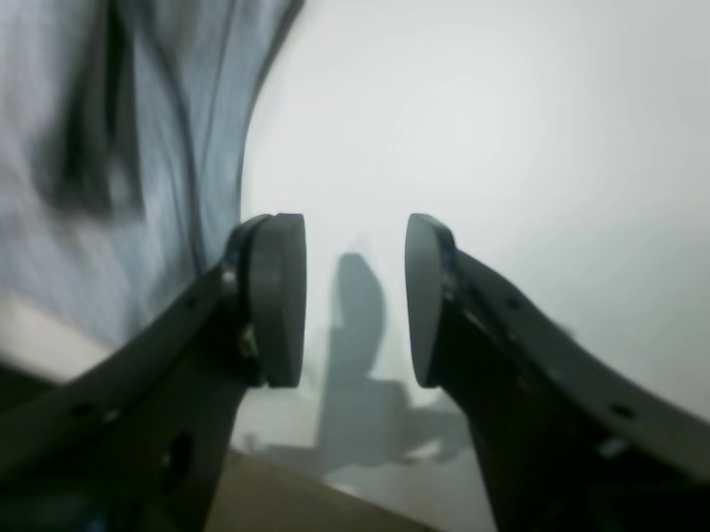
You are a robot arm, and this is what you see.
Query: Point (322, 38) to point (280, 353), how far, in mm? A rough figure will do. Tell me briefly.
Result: ~123 millimetres
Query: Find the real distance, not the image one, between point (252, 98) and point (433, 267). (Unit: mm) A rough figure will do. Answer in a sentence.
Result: My estimate is 116 millimetres.
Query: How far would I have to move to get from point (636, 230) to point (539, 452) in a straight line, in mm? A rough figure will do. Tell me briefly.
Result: 99 millimetres
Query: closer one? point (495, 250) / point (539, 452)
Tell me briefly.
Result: Point (539, 452).
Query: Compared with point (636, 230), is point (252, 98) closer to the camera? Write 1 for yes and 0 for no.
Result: 0
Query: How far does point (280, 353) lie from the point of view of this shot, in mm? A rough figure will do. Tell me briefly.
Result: 90 millimetres from the camera.
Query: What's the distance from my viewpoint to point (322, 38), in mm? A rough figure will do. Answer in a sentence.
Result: The depth is 154 millimetres.
